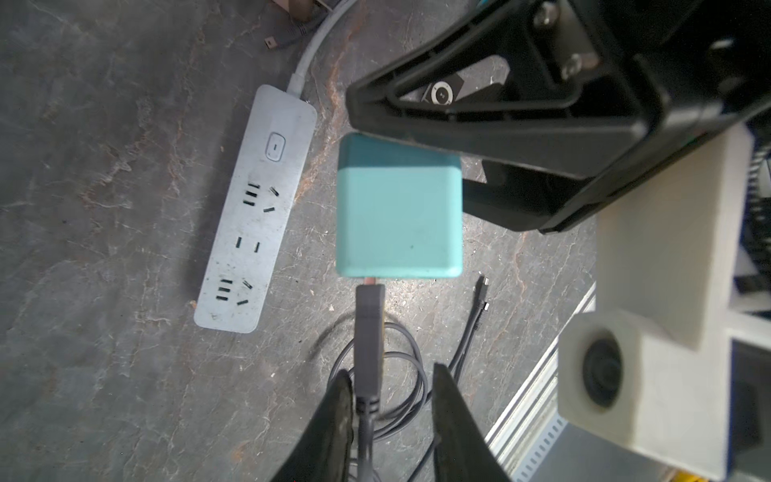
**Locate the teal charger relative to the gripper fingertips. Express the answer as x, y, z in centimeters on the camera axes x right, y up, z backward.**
(0.3, 5.4, 1.0)

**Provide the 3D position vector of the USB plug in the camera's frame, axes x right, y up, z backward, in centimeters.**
(-0.6, -2.9, -8.8)

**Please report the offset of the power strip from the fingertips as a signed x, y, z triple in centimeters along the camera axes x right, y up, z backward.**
(-10.0, 6.8, -10.5)

